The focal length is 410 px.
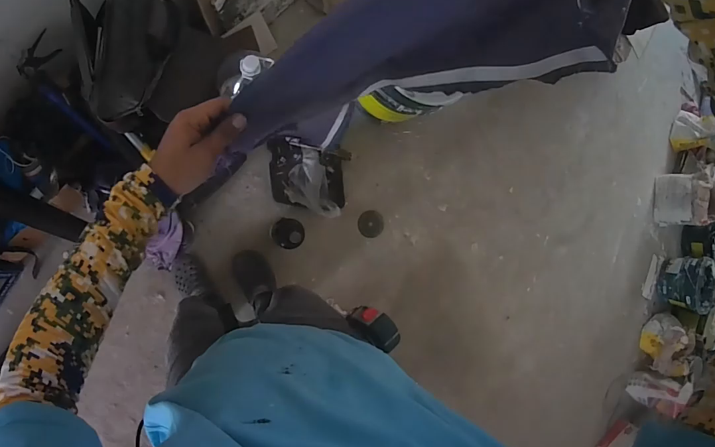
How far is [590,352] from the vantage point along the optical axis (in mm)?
1817

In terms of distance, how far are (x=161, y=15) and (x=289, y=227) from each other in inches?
26.97

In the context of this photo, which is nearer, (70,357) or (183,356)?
(70,357)

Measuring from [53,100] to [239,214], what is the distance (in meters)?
0.73

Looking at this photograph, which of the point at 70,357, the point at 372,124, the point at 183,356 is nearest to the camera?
the point at 70,357

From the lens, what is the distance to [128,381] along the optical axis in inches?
48.42

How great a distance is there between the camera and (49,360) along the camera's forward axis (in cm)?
24.3

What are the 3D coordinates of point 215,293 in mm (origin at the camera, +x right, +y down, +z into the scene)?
(-458, 224, 1247)

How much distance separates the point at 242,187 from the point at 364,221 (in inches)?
17.58

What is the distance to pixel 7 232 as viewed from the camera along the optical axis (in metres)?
0.91

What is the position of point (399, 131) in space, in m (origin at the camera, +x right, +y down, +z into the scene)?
(0.159, -0.337, 1.458)

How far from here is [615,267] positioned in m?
1.85

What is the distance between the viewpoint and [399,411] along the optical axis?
0.30m

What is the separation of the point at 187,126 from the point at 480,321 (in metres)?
1.48

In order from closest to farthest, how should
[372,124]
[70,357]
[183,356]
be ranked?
[70,357]
[183,356]
[372,124]

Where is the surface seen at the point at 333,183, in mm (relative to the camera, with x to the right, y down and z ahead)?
(-79, -136, 1364)

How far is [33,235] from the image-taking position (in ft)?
3.39

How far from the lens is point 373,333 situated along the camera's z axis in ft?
2.01

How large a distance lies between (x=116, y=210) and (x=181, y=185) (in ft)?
0.22

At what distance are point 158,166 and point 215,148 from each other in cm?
5.8

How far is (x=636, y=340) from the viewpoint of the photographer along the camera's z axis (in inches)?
74.96

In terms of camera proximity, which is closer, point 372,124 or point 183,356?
point 183,356
